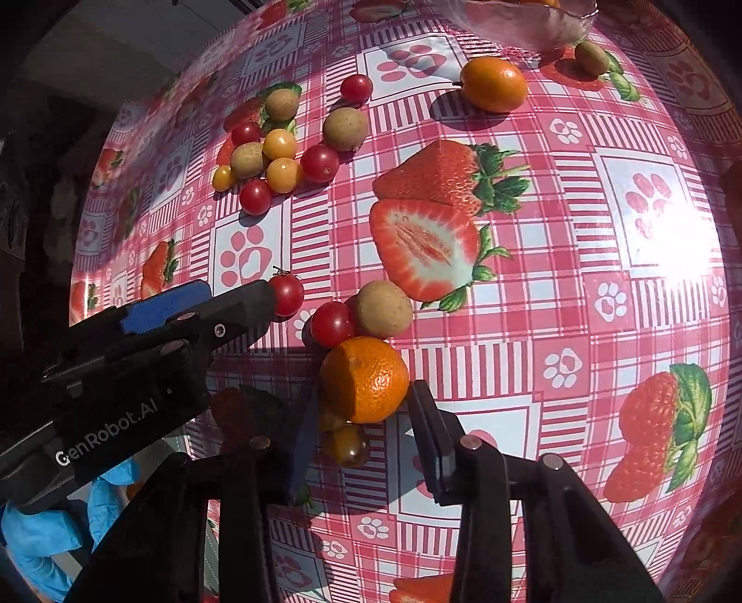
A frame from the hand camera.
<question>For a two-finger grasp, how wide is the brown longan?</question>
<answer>approx. 1.0 in</answer>
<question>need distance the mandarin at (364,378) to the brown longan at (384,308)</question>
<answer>approx. 1.2 in</answer>
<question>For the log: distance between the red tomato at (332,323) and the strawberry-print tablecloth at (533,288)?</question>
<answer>approx. 3.7 in</answer>
